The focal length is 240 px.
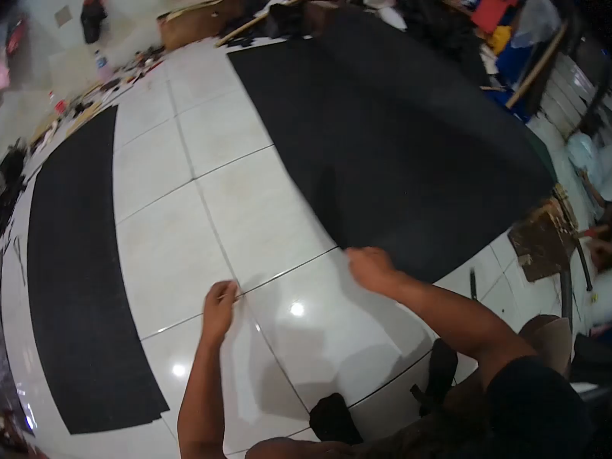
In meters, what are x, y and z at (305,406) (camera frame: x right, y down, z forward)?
(0.006, 0.443, 0.465)

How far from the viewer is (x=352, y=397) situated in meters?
0.478

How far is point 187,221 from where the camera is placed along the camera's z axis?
630mm

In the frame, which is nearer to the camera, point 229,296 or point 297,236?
point 229,296

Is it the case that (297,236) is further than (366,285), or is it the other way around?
(297,236)

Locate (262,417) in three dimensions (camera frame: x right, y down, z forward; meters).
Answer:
(-0.103, 0.478, 0.449)

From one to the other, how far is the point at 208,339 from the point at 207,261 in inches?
10.58

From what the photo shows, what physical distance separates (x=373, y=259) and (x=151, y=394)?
67.0cm

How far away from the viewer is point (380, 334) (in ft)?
1.776

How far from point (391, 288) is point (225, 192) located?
20.66 inches

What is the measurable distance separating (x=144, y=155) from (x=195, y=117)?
25.0 centimetres

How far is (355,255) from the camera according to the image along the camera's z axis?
1.487 feet

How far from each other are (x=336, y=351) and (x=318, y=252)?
0.855 ft

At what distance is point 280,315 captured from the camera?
1.821ft

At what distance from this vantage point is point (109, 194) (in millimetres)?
667

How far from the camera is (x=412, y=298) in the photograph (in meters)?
0.353

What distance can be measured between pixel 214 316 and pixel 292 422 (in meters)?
0.362

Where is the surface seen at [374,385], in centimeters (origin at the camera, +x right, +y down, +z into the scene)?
(18.3, 39.9, 49.1)

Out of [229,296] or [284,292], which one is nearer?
[229,296]

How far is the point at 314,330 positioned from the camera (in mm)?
542

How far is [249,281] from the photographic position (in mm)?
583
